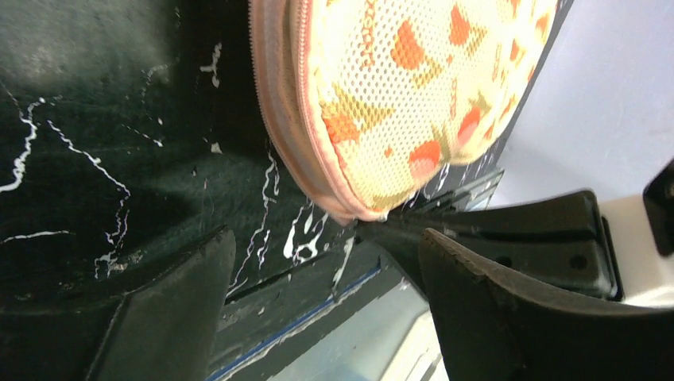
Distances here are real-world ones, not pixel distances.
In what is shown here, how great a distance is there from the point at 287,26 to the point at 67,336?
8.9cm

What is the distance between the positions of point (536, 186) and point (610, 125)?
0.15 m

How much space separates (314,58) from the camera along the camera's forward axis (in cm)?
10.2

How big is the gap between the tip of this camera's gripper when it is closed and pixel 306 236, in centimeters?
9.2

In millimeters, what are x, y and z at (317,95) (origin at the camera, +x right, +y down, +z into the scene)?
(-4, -31, 109)

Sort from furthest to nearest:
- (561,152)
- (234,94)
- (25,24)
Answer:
(561,152) → (234,94) → (25,24)

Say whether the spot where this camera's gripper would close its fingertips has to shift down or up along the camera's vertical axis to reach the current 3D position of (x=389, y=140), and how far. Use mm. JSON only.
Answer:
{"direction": "up", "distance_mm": 41}

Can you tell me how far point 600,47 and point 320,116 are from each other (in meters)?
0.65

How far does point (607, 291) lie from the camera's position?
15.9 centimetres

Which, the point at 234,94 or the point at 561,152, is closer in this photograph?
the point at 234,94

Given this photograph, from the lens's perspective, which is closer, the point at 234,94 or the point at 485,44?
the point at 234,94

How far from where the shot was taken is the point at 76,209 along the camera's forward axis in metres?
0.12

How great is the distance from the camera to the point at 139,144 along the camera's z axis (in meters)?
0.12

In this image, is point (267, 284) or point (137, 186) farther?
point (267, 284)

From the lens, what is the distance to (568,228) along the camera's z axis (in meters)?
0.17

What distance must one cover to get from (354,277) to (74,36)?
0.985 ft

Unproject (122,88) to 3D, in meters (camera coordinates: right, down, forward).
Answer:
(-0.068, -0.034, 0.110)

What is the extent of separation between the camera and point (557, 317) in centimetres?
6.0

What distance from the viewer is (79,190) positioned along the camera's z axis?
0.376 ft

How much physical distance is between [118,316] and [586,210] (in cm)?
20.7

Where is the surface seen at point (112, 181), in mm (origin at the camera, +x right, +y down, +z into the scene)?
(-78, -4, 122)

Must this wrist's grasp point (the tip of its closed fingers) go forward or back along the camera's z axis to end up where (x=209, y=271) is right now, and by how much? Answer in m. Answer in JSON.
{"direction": "back", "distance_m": 0.028}

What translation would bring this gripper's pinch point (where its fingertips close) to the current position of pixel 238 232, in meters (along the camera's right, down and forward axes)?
(-0.047, 0.003, 0.035)

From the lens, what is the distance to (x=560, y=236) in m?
0.18

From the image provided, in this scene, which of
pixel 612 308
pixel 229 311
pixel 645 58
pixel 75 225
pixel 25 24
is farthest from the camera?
pixel 645 58

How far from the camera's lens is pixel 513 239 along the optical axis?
0.615 ft

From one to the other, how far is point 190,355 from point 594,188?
69.7 centimetres
